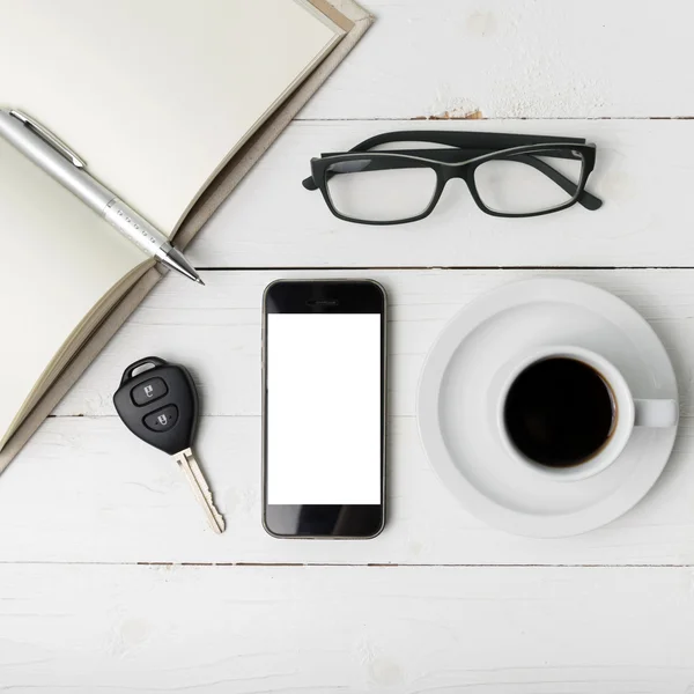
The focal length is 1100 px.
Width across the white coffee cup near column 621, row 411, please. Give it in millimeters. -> 55 millimeters
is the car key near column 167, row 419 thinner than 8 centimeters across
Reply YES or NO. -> YES
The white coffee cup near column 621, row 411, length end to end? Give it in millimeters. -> 79 millimeters
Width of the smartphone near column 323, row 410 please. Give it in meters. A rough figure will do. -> 0.06 meters
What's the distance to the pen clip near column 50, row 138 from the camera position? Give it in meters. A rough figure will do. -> 0.51 meters
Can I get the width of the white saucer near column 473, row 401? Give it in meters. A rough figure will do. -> 0.12 meters
